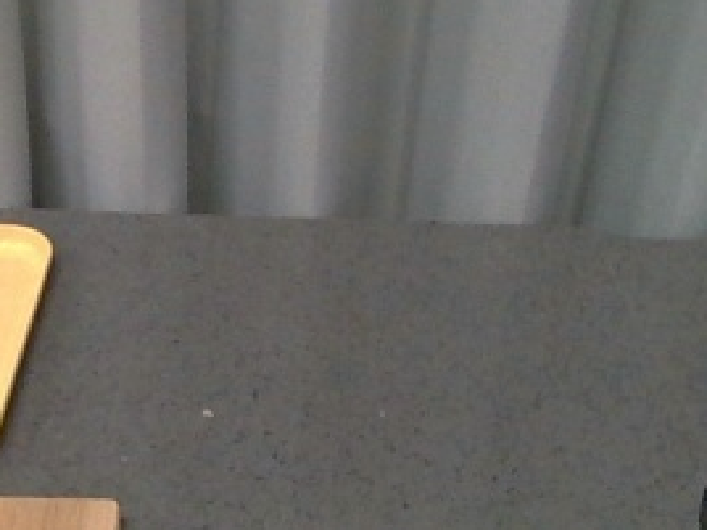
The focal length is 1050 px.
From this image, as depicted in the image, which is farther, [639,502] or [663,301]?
[663,301]

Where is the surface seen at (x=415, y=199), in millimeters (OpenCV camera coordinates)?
(41, -47, 763)

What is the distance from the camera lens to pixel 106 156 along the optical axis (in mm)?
702

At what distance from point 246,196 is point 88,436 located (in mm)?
274

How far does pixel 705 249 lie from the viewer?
737 mm

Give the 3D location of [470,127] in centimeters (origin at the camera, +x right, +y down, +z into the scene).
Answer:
(7.5, -9.2, 72.2)

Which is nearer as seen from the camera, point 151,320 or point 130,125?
point 151,320

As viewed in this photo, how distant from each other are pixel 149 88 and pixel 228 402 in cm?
23.5

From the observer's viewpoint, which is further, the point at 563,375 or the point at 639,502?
the point at 563,375

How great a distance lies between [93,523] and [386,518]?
0.133 m

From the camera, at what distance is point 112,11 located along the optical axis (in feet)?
2.109

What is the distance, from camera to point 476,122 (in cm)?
71.9

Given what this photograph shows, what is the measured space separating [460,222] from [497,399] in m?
0.204

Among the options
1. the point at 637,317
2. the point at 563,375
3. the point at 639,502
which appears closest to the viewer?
the point at 639,502

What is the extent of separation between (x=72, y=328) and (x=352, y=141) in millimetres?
238

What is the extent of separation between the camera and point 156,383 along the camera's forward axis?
55.3 centimetres

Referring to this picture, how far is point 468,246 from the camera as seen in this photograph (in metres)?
0.712

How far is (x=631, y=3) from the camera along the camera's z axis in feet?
2.327

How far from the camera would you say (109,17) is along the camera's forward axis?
64.6 centimetres

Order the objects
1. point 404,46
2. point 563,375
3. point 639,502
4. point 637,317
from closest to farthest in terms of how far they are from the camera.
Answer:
point 639,502, point 563,375, point 637,317, point 404,46

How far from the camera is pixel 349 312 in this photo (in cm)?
63.3

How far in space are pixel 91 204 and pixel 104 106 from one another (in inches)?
3.07

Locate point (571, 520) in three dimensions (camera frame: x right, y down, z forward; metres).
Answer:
(0.096, 0.116, 0.503)
